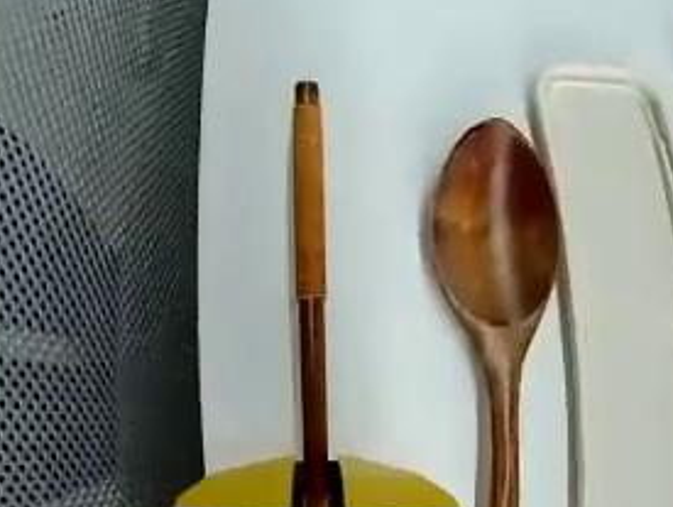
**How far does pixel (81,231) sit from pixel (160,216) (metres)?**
0.039 metres

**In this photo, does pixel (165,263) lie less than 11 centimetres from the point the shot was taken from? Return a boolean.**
false

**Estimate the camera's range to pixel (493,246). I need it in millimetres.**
139 millimetres

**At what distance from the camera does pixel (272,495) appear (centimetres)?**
9.3 centimetres

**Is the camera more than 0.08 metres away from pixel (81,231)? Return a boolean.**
true

